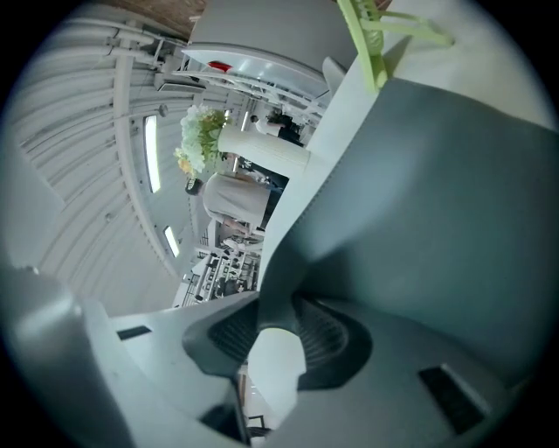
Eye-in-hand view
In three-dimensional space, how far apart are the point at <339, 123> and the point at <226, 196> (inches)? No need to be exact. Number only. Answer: 43
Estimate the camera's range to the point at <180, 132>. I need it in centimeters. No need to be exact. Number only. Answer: 213
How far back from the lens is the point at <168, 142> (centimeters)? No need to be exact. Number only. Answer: 191
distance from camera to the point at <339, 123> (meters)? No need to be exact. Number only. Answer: 0.21
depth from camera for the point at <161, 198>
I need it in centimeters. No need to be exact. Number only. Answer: 233
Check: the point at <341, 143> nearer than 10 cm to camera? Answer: Nope
